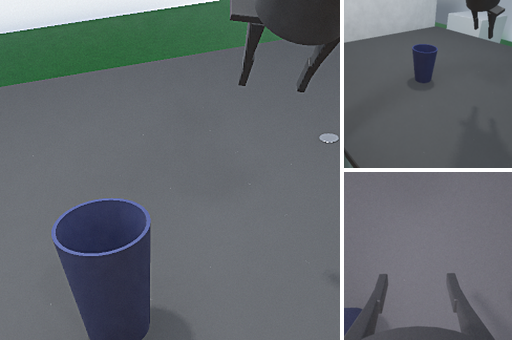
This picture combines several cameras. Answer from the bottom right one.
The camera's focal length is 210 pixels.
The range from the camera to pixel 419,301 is 33.0 centimeters.
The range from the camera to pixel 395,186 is 35.7 centimeters.
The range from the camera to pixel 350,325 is 26.7 centimeters.
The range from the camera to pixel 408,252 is 34.1 centimeters.
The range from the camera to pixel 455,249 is 33.0 centimeters.
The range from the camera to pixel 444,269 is 32.9 centimeters.
